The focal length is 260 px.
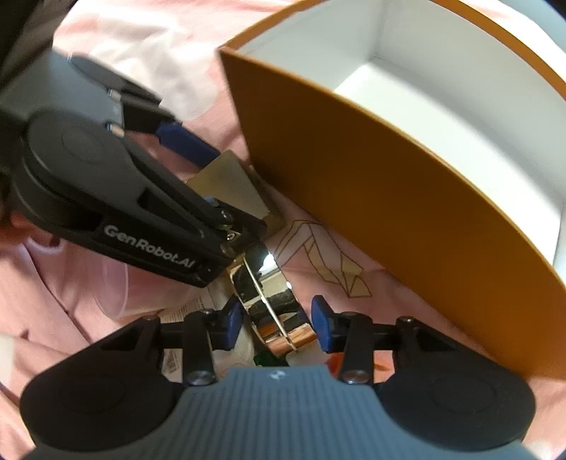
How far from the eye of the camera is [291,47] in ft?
0.355

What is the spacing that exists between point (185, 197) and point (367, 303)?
0.134m

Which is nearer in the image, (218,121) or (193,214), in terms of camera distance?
(193,214)

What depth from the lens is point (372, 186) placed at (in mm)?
99

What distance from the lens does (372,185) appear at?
99 mm

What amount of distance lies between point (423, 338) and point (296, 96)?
93 mm

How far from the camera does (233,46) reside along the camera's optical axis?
0.263 ft

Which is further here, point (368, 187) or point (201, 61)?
point (201, 61)

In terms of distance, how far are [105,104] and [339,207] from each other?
122 mm

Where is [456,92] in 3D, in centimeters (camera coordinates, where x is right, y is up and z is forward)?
(17.8, 14.4, 19.0)

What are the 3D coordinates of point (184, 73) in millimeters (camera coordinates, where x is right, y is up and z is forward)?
(-63, 110, 145)

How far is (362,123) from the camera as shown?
0.073 meters

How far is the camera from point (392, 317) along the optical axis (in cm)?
15.8

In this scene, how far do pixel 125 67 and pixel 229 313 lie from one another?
0.186 metres

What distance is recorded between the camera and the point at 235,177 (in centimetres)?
14.3

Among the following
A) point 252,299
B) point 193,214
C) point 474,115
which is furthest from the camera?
point 474,115

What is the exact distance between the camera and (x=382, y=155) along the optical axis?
0.259 feet

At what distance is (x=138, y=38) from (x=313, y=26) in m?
0.135

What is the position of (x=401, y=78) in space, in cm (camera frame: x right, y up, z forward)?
(11.9, 15.5, 20.2)

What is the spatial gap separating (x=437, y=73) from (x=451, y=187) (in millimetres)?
220

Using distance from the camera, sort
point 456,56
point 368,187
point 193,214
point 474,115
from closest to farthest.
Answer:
point 193,214 → point 368,187 → point 456,56 → point 474,115

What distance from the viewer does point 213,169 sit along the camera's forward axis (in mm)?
146
